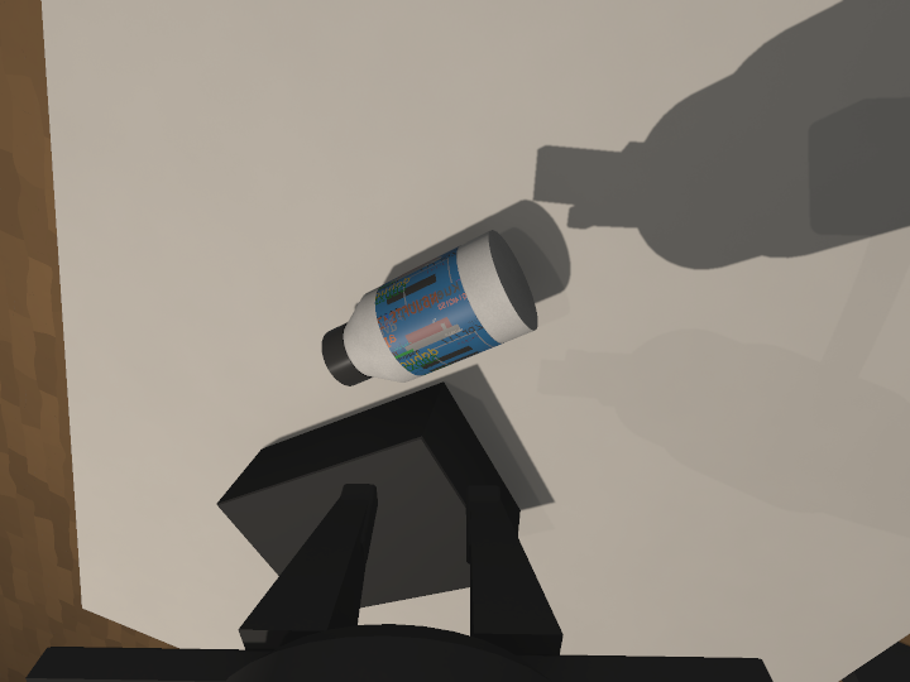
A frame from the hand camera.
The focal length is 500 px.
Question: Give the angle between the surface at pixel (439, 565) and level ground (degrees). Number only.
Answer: 0

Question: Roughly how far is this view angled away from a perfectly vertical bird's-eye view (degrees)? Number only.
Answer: 29

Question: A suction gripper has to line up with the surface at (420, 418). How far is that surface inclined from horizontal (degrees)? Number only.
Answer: 90

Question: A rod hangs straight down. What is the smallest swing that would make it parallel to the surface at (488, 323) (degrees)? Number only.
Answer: 75

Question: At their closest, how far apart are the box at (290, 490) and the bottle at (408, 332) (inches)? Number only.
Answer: 0.8

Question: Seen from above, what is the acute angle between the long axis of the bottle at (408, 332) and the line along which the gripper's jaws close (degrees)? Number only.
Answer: 30

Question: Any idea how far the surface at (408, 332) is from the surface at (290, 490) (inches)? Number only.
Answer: 4.7

